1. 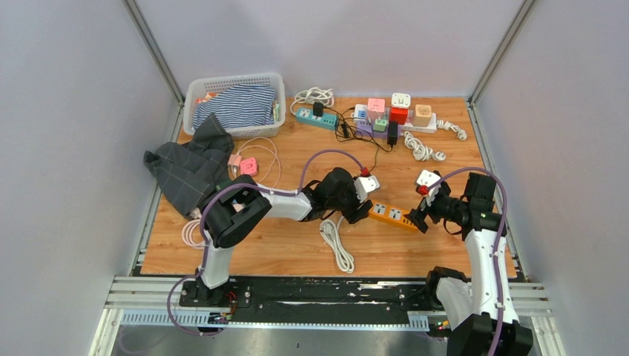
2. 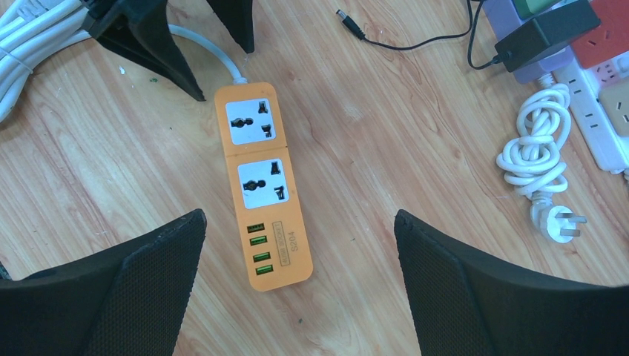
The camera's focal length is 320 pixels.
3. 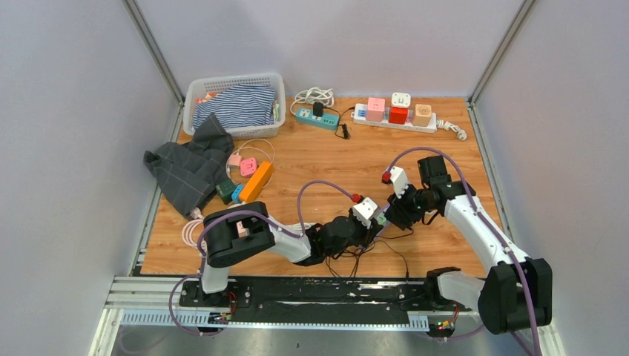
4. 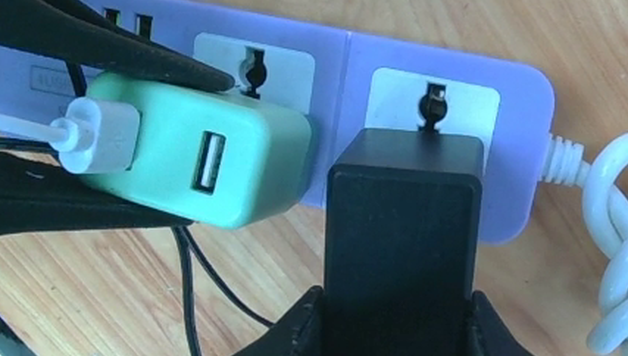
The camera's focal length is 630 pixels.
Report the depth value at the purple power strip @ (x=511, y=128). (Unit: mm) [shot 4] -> The purple power strip @ (x=511, y=128) sits about 161 mm away.
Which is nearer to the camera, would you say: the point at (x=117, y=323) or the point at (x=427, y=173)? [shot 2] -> Looks like the point at (x=117, y=323).
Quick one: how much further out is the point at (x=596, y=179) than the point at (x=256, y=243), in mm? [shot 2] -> The point at (x=596, y=179) sits 125 mm further back.
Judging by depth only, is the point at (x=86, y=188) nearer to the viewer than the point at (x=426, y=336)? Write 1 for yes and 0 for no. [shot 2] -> 0
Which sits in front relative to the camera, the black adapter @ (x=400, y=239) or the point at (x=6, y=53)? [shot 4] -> The black adapter @ (x=400, y=239) is nearer the lens.
